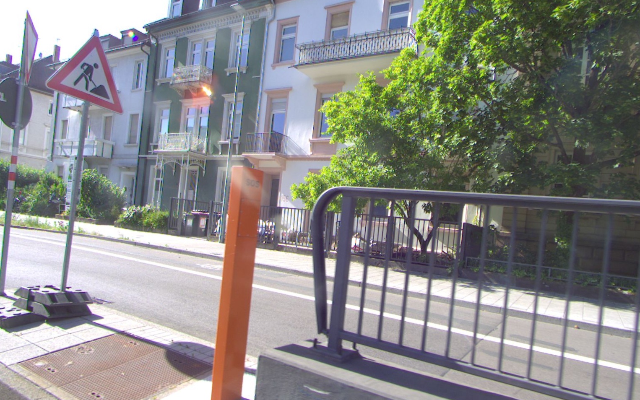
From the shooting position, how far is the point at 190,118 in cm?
2566

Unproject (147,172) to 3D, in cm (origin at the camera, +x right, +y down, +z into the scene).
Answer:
(-1104, -165, 2719)

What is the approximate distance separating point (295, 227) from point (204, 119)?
9.56 meters

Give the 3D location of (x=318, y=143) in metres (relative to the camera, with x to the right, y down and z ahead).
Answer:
(-0.04, -2.57, 19.92)

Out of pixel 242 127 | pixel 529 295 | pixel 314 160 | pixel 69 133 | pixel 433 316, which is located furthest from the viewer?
pixel 69 133

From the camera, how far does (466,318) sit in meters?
6.85

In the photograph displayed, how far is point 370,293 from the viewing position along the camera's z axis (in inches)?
332

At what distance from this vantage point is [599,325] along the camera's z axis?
6683 mm

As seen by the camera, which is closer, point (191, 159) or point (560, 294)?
point (560, 294)

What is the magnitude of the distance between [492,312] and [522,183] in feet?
12.6

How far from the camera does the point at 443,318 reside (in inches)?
262

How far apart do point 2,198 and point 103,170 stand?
607cm

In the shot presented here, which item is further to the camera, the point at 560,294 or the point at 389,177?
the point at 389,177

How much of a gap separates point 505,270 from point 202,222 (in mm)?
13091

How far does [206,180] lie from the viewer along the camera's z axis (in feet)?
78.9

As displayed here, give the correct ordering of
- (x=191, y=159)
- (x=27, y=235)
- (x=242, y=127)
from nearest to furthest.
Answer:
(x=27, y=235) < (x=242, y=127) < (x=191, y=159)

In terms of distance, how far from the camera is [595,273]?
36.1 feet

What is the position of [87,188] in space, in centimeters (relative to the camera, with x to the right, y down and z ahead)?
(-1307, -57, 2379)

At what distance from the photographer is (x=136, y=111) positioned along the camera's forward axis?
28.5 metres

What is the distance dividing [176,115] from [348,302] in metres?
22.1

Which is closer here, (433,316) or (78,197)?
(433,316)

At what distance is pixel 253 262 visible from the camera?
281 cm

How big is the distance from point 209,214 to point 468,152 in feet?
39.5
